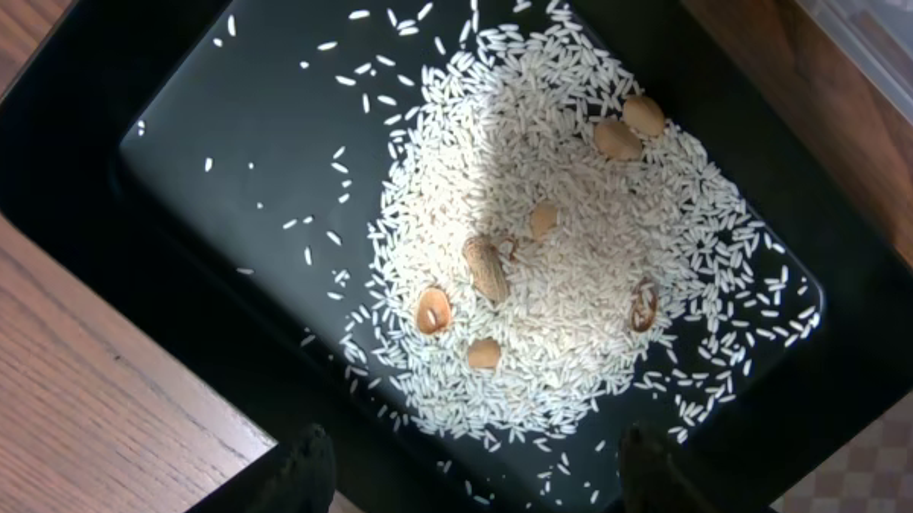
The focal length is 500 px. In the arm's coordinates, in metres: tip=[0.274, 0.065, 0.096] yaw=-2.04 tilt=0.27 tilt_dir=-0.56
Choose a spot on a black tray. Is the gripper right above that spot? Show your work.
Black tray: pixel (98, 70)
Spot straight below the gripper: (463, 311)
Gap right in the image ≈ -0.117 m
Gap up in the image ≈ 0.084 m
Image right, in the arm's axes = (cos(yaw), sin(yaw)) = (cos(-2.04), sin(-2.04)) = (-0.452, -0.892)
Image up, in the arm's axes = (-sin(yaw), cos(yaw)) = (0.892, -0.452)
Move = gap right * image right + gap up * image up = -0.117 * (-0.452, -0.892) + 0.084 * (0.892, -0.452) = (0.128, 0.066) m
Target = tip + move = (0.274, 0.065) + (0.128, 0.066) = (0.402, 0.131) m
Length of the move = sqrt(0.128^2 + 0.066^2) = 0.144 m
Lined up (within 0.02 m)? 0.144 >= 0.02, so no
